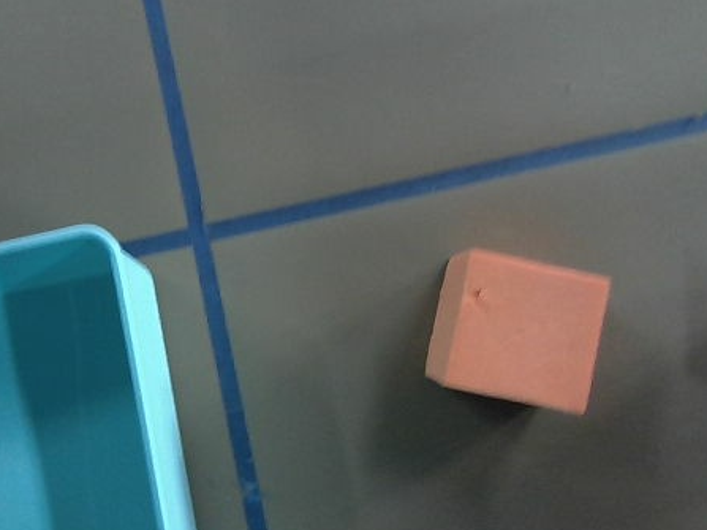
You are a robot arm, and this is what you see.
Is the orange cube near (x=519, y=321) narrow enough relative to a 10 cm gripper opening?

yes

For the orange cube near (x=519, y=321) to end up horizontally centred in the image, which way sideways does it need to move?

left

